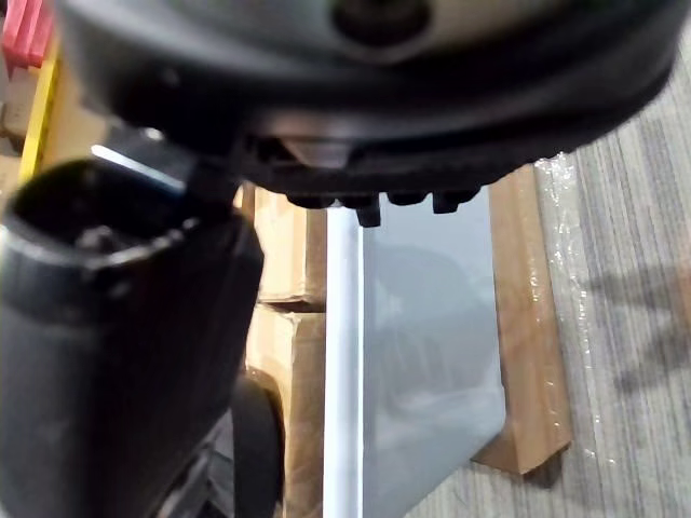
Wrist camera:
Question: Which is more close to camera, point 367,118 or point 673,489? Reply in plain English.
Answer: Point 367,118 is in front.

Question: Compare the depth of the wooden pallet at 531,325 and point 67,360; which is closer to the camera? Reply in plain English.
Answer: That would be point 67,360.

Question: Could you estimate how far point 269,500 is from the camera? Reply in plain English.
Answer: It's 253 mm away.

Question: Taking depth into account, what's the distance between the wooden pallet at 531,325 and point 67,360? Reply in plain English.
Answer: That's roughly 601 mm.

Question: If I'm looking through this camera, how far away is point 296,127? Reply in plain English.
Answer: I'd say 52 mm.

